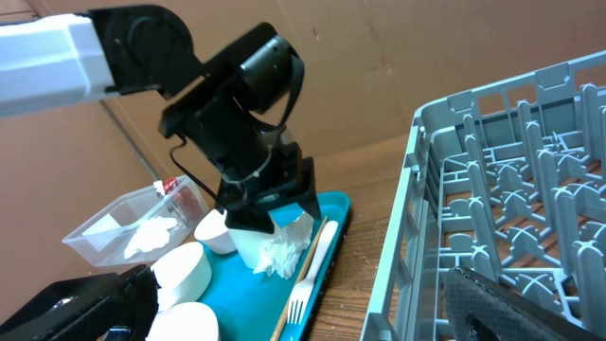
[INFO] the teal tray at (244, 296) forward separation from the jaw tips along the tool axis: 221mm
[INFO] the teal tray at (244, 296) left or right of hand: Left
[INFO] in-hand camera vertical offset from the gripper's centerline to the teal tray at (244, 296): Down by 245mm
